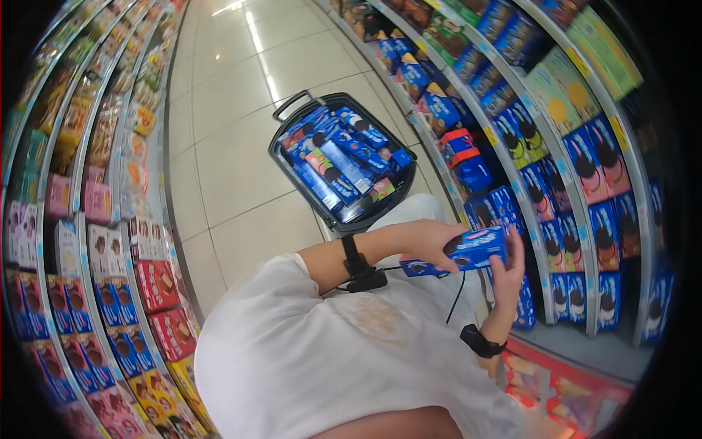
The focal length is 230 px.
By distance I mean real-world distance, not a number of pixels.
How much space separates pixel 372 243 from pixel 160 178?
1.523 metres

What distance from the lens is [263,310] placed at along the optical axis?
0.636 ft

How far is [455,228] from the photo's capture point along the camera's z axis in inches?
14.32

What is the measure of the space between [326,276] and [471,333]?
30.1cm

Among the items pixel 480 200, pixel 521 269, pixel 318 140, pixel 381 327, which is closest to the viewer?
pixel 381 327

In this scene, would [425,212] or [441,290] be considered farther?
[425,212]

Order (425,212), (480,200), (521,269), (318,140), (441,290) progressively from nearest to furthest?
(521,269) < (441,290) < (425,212) < (318,140) < (480,200)

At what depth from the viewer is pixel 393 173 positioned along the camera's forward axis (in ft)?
2.517

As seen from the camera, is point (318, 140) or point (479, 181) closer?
point (318, 140)

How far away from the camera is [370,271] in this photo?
1.261 feet

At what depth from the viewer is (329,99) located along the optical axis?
0.786 m

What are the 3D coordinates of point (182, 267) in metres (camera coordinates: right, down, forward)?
(-0.975, 0.330, 1.139)

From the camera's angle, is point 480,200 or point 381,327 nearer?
point 381,327

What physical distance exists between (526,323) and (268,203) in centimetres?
148.8

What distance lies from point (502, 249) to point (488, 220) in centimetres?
61.9

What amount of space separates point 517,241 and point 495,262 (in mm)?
53

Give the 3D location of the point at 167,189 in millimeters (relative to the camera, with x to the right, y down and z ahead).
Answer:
(-1178, -176, 1220)

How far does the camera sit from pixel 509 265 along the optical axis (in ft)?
0.976

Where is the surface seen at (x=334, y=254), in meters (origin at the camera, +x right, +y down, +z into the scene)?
(-0.007, 0.068, 0.391)

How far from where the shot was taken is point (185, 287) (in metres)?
1.082

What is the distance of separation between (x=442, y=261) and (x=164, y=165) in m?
1.734

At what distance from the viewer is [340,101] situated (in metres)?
0.805

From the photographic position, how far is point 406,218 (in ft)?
1.961
